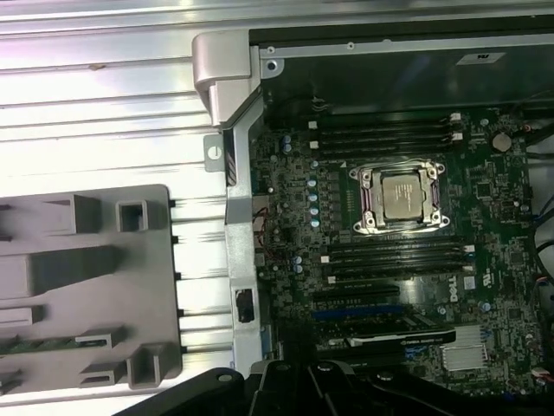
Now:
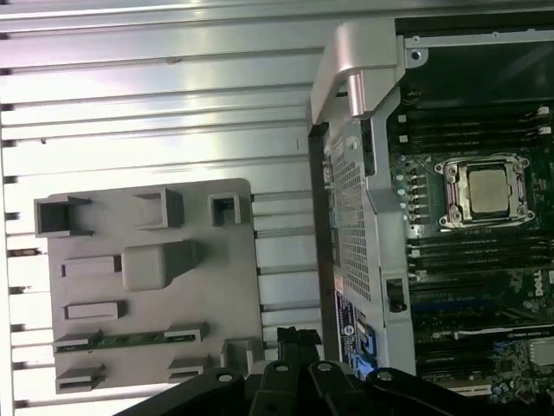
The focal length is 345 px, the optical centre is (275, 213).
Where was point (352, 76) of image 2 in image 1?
[212, 87]
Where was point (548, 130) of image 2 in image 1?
[459, 136]
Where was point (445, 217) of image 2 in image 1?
[359, 223]
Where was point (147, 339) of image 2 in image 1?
[60, 344]
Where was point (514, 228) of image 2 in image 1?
[429, 234]
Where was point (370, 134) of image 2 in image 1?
[233, 144]
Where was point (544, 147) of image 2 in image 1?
[459, 153]
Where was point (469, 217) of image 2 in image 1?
[382, 223]
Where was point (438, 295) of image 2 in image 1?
[351, 301]
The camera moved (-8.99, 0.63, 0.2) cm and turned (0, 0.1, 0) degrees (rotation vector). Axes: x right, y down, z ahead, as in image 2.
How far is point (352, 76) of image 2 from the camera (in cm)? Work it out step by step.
Same point in image 1: (212, 87)
Lens distortion: small
With the camera's turn undone = (212, 87) rotated by (0, -0.1, 0) degrees = (211, 87)
Disparity in x = 211 - 352 = -141 px
Pixels from centre = 211 - 275 = -64 px
Depth = (focal length × move right - pixels from centre × move ahead) / disparity = (345 × (-8.99) - (-64) × 0.2) / (-141) = (-3101.55 - (-12.8)) / (-141) = -3088.75 / (-141) = 21.9 cm
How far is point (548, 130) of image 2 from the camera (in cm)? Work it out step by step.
Same point in image 1: (459, 136)
Lens distortion: small
With the camera's turn undone = (459, 136) rotated by (0, -0.1, 0) degrees = (458, 136)
Disparity in x = 458 - 548 = -90 px
Pixels from centre = 458 - 275 = 183 px
Depth = (focal length × move right - pixels from centre × move ahead) / disparity = (345 × (-8.99) - 183 × 0.2) / (-90) = (-3101.55 - 36.6) / (-90) = -3138.15 / (-90) = 34.9 cm
